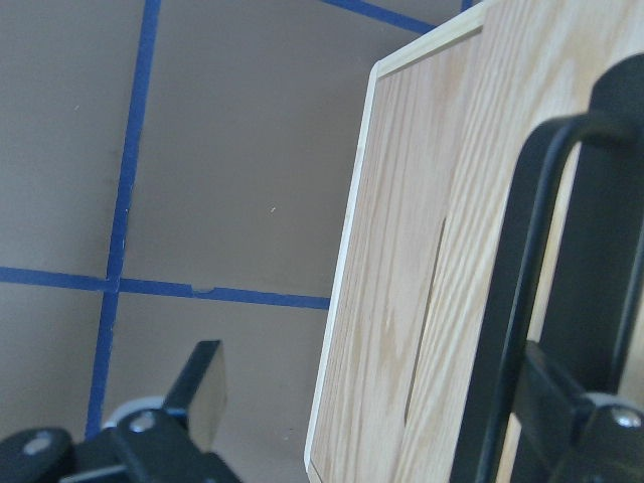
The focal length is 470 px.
Out of pixel 171,404 and pixel 372,332, the one further from the camera is pixel 372,332.
Along the camera's viewing axis, pixel 533,238 is 5 inches out.
Measured point to point, pixel 26,247 and pixel 179,149 are 5 inches apart.
The segment joining pixel 498,283 and pixel 171,404 has a length of 4 inches.
In this image, the depth of pixel 179,149 is roughly 13 inches.
The distance between the lens and pixel 498,283 is 5 inches.
From the lens, pixel 71,250 is about 13 inches away.
Pixel 26,247 appears at a camera distance of 12 inches.
